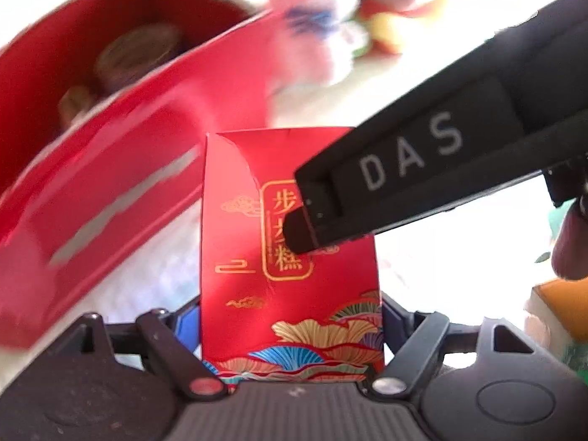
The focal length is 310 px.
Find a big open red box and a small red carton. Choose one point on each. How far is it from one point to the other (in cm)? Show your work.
Big open red box: at (93, 176), depth ≈ 13.8 cm
Small red carton: at (290, 276), depth ≈ 12.6 cm
Offset across the image ≈ 11.5 cm
Depth offset = 13.8 − 12.6 = 1.2 cm
Distance = √(offset across the image² + depth offset²) = √(11.5² + 1.2²) = 11.6 cm
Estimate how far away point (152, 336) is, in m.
0.077
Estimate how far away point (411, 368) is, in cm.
6.5
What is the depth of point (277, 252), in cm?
12.9
